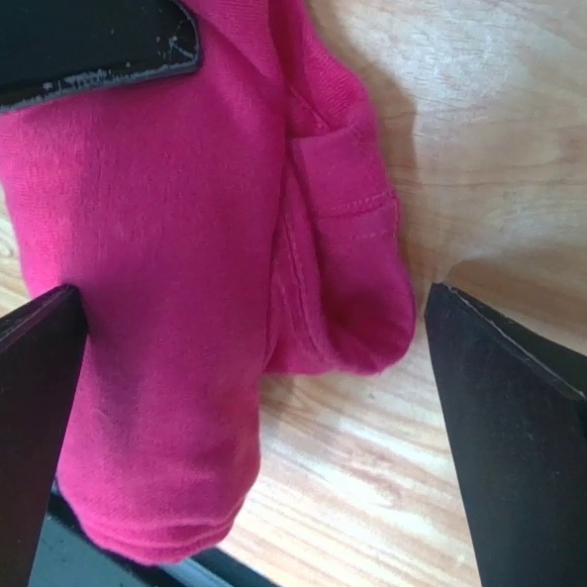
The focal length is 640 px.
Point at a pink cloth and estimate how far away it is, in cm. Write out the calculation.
Pixel: (200, 197)
Edges: (17, 239), (381, 161)
Span in the image = √((381 - 17)² + (239 - 161)²) = 372 px
Real span ≈ 8.8 cm
Depth = focal length × real span / span in the image = 640 × 8.8 / 372 = 15.1 cm
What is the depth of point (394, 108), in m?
0.147
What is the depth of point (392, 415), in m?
0.169
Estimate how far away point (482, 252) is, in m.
0.145
